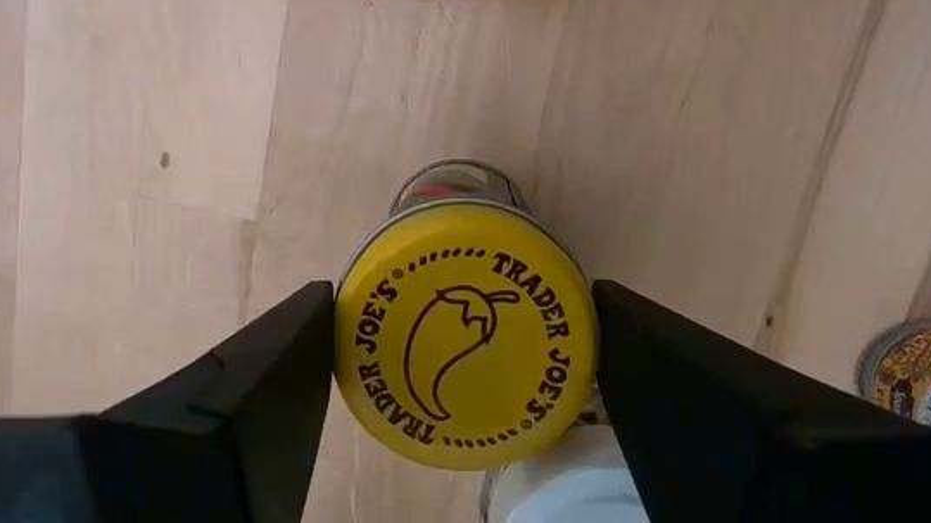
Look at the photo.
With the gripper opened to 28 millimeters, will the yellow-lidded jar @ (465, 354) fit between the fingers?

no

